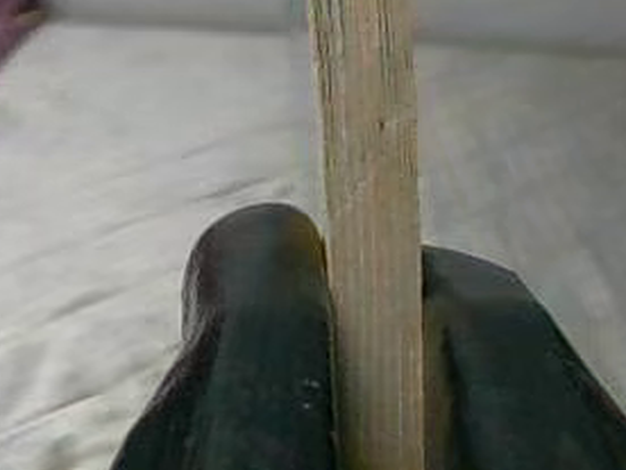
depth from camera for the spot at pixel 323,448 It's 64 mm away.
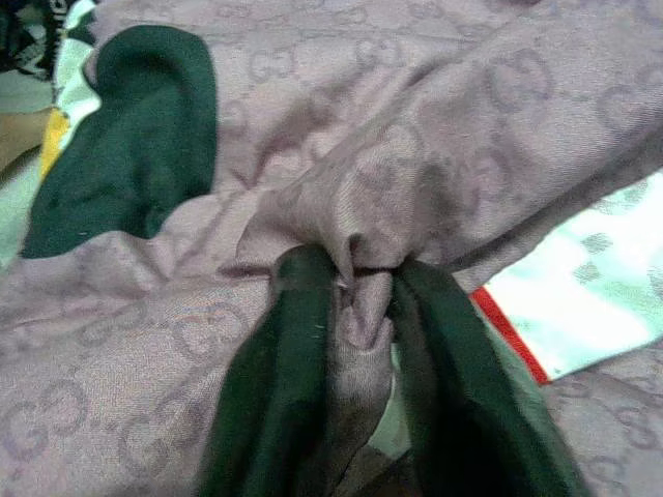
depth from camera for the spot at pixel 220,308 It's 97 mm away.
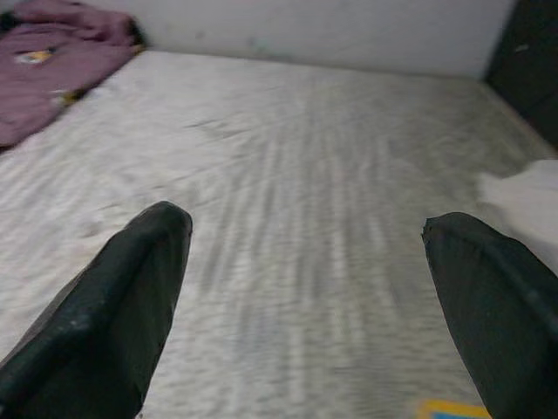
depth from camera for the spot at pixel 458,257 It's 86 mm away.
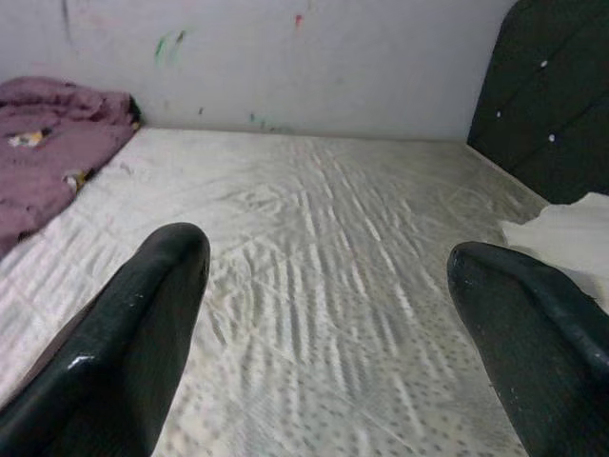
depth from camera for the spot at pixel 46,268 It's 690 mm away.
